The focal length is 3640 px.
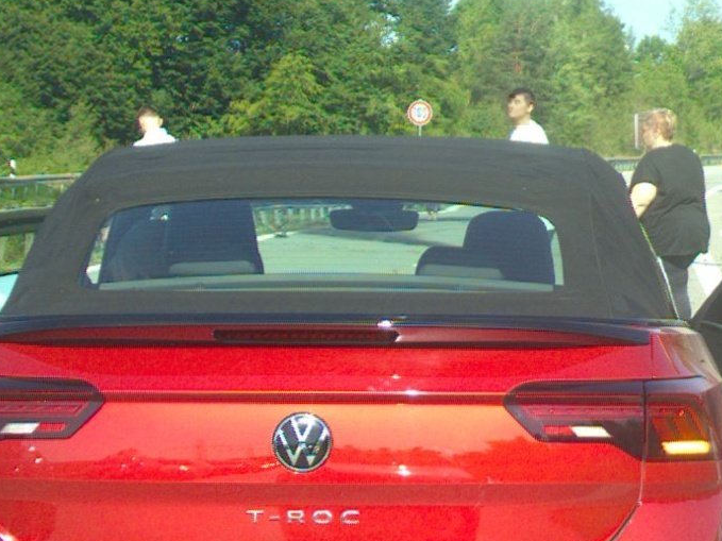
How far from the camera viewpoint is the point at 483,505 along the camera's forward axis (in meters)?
6.86

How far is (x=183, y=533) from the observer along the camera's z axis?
689 cm

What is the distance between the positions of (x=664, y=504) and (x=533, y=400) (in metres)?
0.31

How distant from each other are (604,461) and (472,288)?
0.67 metres

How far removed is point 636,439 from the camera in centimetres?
687

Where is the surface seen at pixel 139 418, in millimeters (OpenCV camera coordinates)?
(-414, 274, 6877)

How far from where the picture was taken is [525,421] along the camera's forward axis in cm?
683

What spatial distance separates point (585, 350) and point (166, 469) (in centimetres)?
82

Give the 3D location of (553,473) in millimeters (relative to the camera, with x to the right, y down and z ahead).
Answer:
(361, 378, 6841)

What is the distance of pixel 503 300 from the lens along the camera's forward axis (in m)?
7.18

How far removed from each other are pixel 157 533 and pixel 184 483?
107 millimetres

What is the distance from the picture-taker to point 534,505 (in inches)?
270

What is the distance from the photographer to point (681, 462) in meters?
6.82

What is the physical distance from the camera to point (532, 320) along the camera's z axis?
22.9ft

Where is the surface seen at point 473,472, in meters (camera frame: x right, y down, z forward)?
(0.21, 0.37, 6.80)

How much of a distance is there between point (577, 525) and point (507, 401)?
0.88 ft

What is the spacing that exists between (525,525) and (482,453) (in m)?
0.16

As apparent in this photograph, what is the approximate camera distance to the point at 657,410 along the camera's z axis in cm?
692
